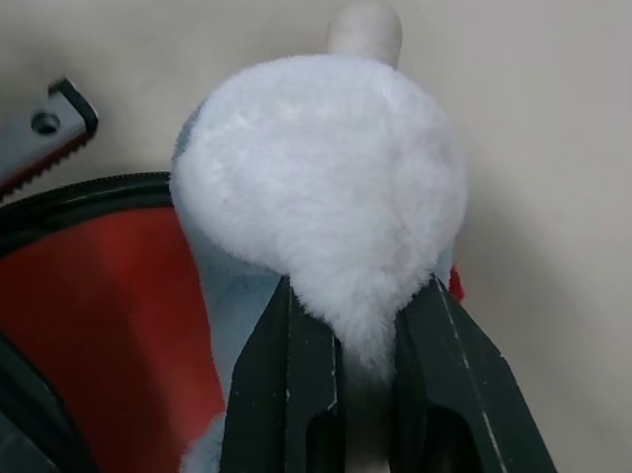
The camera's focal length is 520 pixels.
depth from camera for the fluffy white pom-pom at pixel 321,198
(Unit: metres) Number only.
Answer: 0.07
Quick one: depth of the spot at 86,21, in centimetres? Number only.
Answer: 19
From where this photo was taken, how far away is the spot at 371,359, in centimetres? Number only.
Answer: 7
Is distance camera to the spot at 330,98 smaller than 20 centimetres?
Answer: yes
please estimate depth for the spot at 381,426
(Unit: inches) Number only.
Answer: 3
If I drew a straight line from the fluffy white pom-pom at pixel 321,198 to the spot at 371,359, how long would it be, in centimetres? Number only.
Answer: 2
